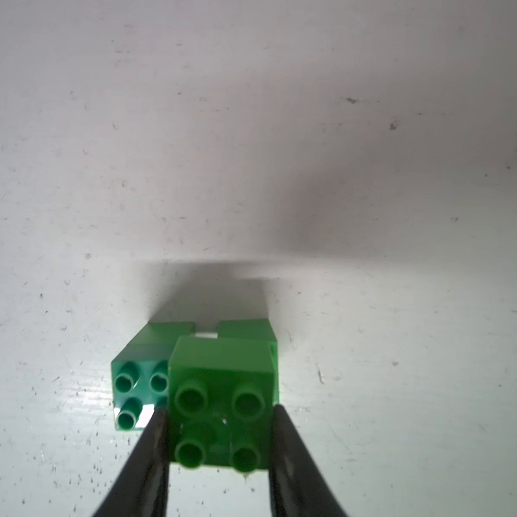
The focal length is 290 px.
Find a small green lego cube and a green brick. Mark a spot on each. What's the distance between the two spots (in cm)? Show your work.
Small green lego cube: at (222, 374), depth ≈ 8.5 cm
Green brick: at (242, 329), depth ≈ 17.4 cm
Difference across the image ≈ 1.6 cm
Depth difference = 17.4 − 8.5 = 8.9 cm
Total distance = √(difference across the image² + depth difference²) = √(1.6² + 8.9²) = 9.0 cm
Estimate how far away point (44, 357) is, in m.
0.194
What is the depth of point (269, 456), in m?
0.086
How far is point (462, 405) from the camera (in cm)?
18.4
